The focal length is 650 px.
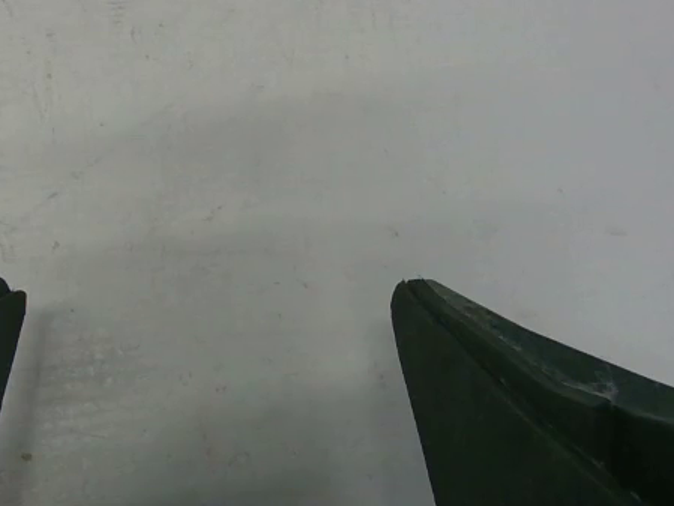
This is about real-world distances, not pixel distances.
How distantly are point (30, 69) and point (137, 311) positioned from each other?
81 mm

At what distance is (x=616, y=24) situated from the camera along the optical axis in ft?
0.842

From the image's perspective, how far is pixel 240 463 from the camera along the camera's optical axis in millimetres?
170

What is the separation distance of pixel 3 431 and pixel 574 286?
0.170 meters

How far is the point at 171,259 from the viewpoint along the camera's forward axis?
7.05 inches

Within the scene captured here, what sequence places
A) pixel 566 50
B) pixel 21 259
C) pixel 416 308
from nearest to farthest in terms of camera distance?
pixel 416 308
pixel 21 259
pixel 566 50

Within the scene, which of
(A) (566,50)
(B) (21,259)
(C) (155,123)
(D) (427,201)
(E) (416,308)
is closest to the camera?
(E) (416,308)

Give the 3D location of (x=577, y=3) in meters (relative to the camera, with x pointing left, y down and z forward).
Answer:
(-0.088, -0.093, 0.255)

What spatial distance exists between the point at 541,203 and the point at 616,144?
40mm

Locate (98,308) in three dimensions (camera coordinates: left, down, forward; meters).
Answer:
(0.064, 0.015, 0.169)

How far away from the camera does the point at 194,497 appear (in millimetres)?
164

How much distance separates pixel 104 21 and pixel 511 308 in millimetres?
153

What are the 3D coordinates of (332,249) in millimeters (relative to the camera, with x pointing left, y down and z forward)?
(2, -1, 195)

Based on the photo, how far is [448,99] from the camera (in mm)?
224

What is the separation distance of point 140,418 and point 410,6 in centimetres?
16.4

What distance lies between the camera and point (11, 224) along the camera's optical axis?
0.167m

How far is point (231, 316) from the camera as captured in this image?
0.591 ft

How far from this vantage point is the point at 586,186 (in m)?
0.230

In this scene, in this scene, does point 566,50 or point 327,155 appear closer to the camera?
point 327,155

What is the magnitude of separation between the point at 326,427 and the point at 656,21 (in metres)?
0.199

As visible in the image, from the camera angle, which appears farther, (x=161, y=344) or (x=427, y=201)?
(x=427, y=201)

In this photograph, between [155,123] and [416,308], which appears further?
[155,123]

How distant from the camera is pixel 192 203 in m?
0.186
